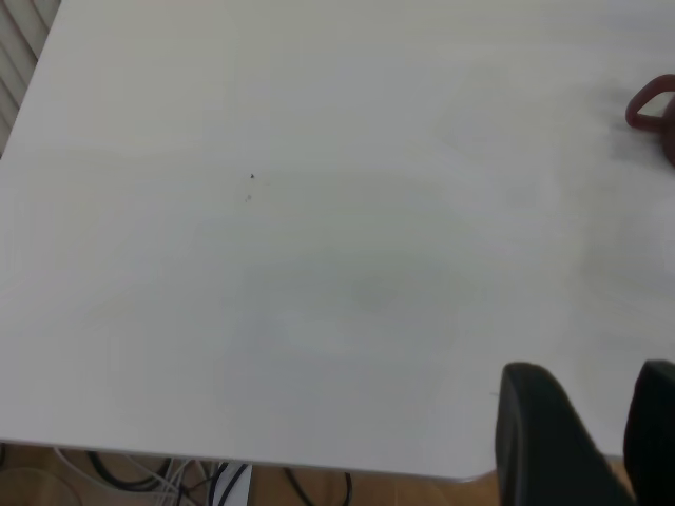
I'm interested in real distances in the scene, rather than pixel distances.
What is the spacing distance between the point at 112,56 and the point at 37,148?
0.389 ft

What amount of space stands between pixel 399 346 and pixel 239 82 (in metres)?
0.297

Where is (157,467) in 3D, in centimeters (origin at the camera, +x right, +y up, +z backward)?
(-39.0, -43.3, -136.1)

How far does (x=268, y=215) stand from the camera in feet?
1.791

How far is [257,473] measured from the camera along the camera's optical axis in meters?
1.337

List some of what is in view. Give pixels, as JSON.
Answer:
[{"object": "cup", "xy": [671, 132]}]

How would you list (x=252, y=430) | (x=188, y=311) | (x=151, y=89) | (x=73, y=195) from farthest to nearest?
(x=151, y=89) → (x=73, y=195) → (x=188, y=311) → (x=252, y=430)

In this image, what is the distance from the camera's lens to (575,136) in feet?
1.928

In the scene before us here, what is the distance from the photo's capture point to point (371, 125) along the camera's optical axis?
1.938 feet

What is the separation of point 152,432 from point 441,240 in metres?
0.268

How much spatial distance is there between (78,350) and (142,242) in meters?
0.099

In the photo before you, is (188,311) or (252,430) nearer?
(252,430)

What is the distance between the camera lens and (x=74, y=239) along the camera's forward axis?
20.97 inches

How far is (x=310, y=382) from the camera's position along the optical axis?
0.481 metres

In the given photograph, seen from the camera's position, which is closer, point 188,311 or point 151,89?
point 188,311

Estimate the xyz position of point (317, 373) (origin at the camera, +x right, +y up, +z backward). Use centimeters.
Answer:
(-2.0, -8.5, -48.4)

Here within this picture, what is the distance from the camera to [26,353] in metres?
0.488

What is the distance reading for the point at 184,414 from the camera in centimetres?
46.9
